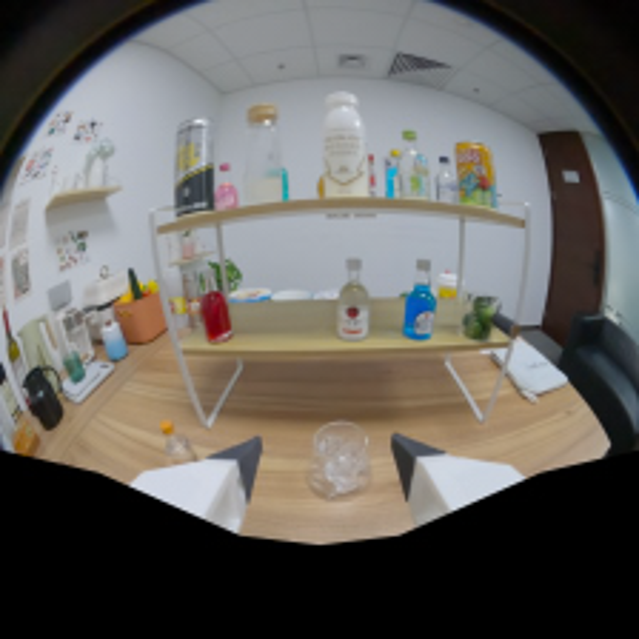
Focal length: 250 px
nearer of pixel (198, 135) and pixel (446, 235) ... pixel (198, 135)
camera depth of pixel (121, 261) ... 3 ft
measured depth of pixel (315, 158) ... 6 ft
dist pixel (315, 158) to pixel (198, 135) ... 6 ft
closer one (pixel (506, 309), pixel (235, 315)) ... pixel (235, 315)
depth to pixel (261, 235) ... 7 ft
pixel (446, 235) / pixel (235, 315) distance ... 7 ft
